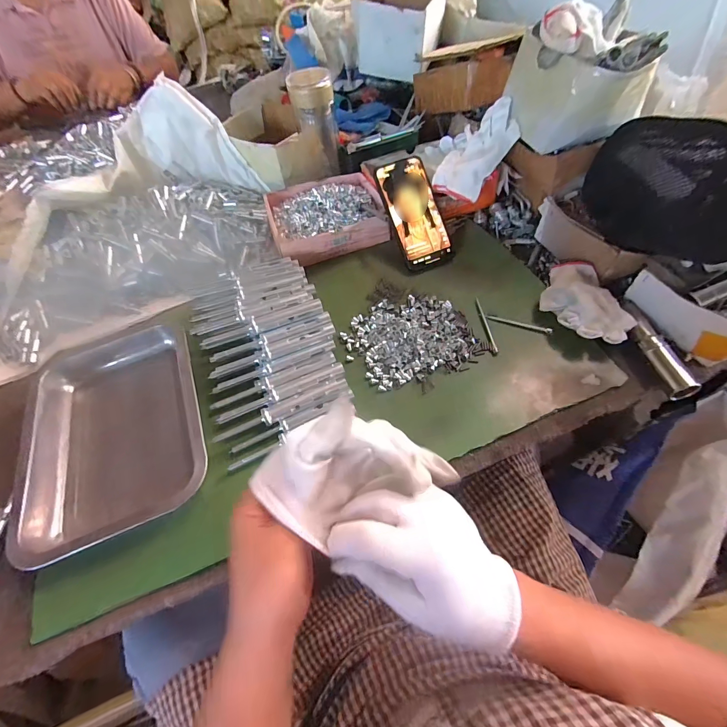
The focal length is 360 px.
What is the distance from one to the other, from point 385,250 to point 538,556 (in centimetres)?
45.9

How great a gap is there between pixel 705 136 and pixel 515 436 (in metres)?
0.37

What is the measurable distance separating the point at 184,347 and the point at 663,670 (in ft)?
1.72

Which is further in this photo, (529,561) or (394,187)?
(394,187)

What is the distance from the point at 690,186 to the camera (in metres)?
0.40

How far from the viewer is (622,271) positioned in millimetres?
432

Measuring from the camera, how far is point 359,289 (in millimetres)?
515

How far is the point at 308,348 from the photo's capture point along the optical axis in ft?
1.41

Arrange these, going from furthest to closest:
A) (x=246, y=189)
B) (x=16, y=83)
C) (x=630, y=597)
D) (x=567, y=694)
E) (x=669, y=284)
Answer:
(x=16, y=83)
(x=246, y=189)
(x=630, y=597)
(x=669, y=284)
(x=567, y=694)

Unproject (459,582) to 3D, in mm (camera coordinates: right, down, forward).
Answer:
(60, 137, 223)

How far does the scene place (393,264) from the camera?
1.764ft

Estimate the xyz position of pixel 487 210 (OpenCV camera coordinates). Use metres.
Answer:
(0.204, -0.251, 0.587)

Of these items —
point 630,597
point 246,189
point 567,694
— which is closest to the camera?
point 567,694

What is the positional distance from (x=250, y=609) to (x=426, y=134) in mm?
791

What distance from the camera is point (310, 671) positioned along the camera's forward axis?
409mm

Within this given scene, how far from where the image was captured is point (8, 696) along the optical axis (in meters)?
0.63

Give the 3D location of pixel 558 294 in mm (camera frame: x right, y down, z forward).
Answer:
(238, -84, 435)

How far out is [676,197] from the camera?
1.357ft

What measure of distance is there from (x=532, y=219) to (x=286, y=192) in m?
0.39

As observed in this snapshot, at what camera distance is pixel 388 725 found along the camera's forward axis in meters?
0.26

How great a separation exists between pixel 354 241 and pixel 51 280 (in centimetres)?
45.4

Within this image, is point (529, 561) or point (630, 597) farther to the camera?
point (630, 597)
